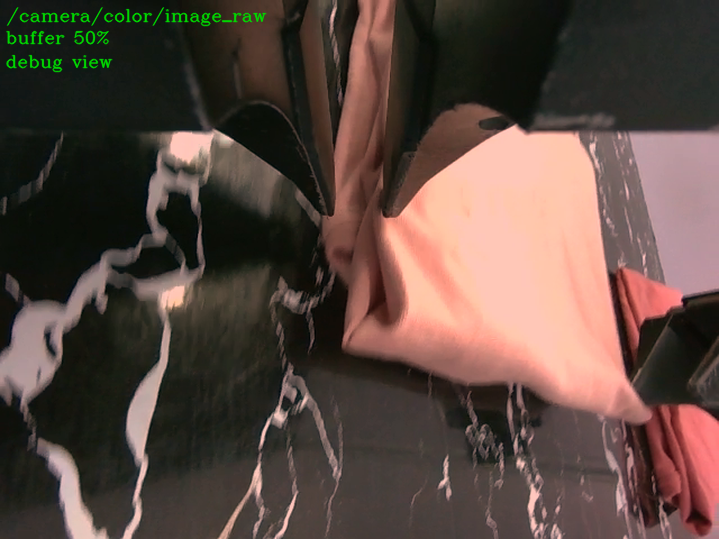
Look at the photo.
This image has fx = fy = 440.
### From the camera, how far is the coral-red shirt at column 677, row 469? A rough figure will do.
It's about 39 centimetres away.

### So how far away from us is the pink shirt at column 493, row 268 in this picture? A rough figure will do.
Looks like 19 centimetres.

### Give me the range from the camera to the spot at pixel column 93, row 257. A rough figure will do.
That's 11 centimetres.

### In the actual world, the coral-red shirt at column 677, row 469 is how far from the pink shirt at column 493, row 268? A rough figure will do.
~35 centimetres

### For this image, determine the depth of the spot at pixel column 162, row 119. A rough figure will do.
I'd say 3 centimetres.

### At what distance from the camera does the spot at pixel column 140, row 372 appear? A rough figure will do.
11 centimetres, roughly.

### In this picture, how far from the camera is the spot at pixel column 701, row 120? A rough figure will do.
Its depth is about 3 centimetres.

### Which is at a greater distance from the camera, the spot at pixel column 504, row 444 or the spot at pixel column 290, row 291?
The spot at pixel column 504, row 444, by depth.

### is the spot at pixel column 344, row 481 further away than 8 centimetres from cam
Yes

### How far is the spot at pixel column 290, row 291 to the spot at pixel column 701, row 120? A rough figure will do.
That's roughly 13 centimetres.

